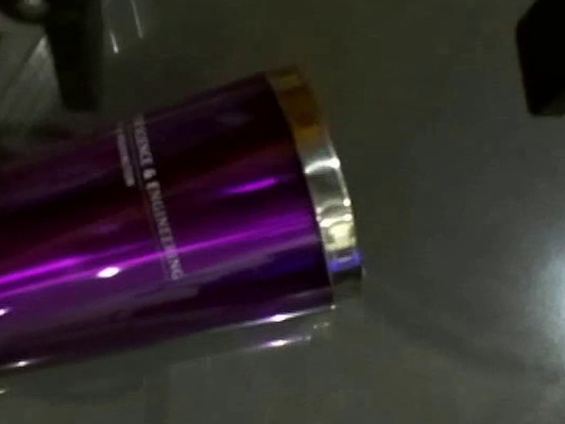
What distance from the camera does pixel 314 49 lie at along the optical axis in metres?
0.260

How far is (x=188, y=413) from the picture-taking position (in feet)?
0.744

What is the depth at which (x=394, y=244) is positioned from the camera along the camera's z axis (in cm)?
24.8

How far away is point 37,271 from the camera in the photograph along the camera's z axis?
0.177 metres

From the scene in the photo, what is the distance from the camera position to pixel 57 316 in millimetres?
180

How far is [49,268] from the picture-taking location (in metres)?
0.177

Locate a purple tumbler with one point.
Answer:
(90, 240)

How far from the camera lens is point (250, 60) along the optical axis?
0.842 ft
